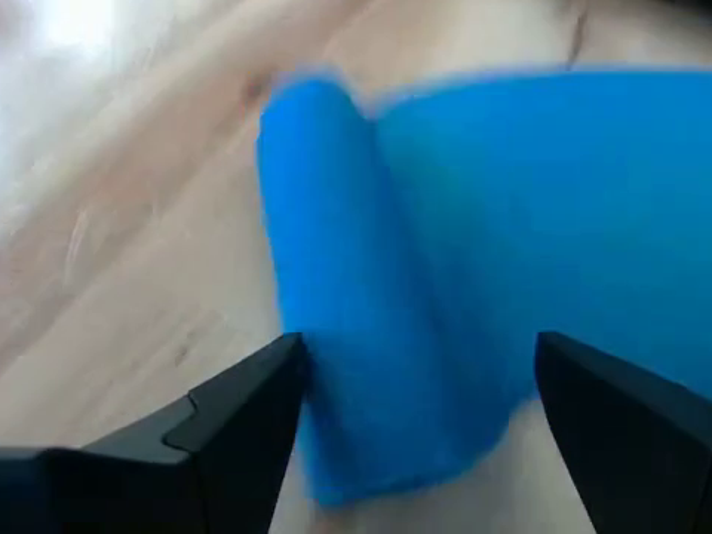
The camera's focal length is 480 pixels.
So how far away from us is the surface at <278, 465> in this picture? 0.087 metres
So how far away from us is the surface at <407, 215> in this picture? 0.152 metres
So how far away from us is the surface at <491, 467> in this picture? 0.122 metres
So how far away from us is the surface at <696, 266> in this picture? 0.158 metres
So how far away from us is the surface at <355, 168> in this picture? 0.139 metres
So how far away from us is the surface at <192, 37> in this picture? 0.192 metres
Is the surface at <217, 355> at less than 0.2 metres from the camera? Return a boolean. true
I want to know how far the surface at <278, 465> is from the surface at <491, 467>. 0.063 metres
